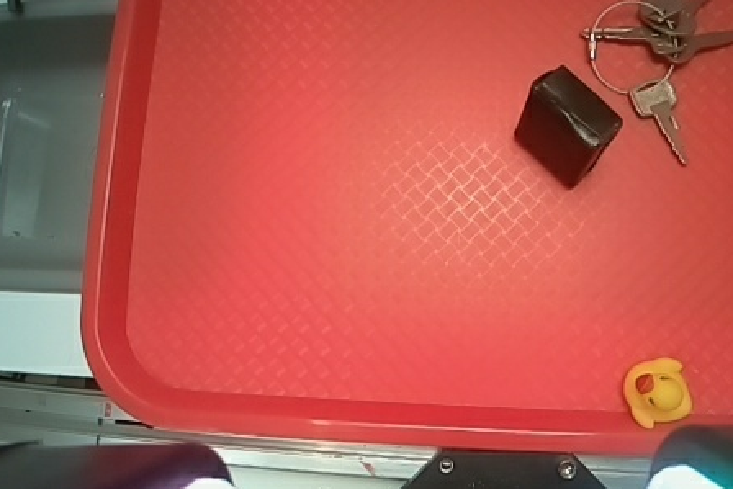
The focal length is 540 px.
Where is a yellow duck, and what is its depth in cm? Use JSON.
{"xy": [658, 391], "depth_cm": 28.7}
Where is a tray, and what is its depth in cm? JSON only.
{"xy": [341, 210], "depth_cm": 30.8}
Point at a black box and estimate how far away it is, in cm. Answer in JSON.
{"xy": [568, 126], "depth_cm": 25.8}
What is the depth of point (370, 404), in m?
0.297
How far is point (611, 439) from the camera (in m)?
0.283
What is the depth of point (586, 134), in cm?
25.6
